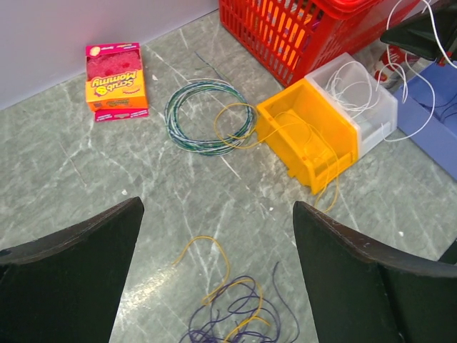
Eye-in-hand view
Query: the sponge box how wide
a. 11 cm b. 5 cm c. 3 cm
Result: a
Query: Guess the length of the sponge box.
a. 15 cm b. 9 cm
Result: a
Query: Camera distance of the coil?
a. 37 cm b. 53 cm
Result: b
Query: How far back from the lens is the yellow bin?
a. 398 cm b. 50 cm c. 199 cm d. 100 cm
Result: b
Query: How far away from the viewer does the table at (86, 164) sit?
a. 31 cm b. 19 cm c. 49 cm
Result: c
